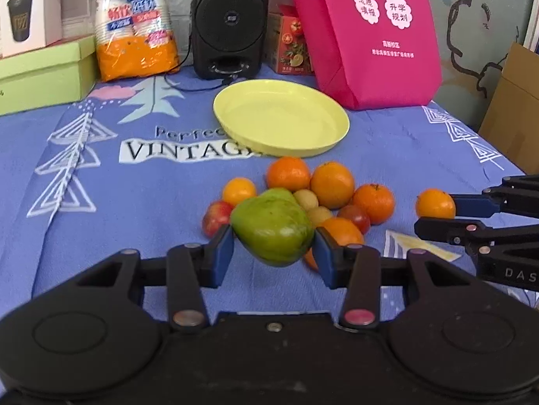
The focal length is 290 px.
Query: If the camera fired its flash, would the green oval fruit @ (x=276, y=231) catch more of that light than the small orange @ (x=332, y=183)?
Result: yes
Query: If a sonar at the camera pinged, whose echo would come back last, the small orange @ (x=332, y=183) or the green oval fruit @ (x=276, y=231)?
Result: the small orange
